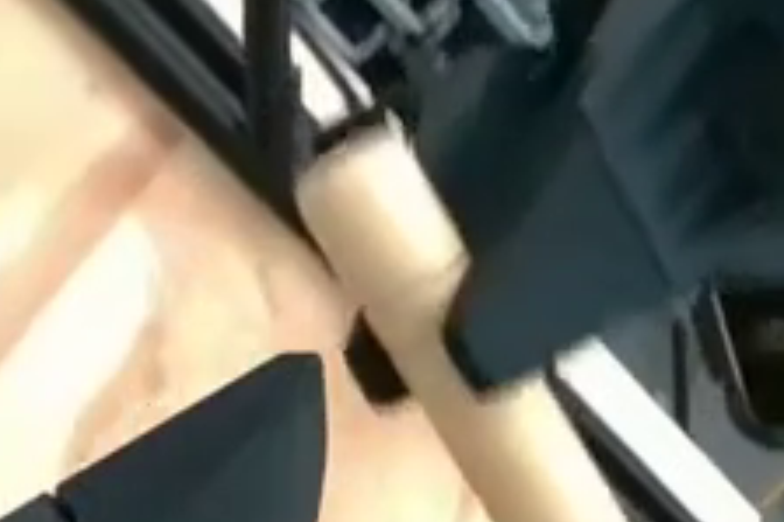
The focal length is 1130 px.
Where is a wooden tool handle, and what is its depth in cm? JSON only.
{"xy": [372, 211], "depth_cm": 15.4}
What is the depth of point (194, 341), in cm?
51.3
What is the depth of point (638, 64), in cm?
17.4
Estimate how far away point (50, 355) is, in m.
0.45
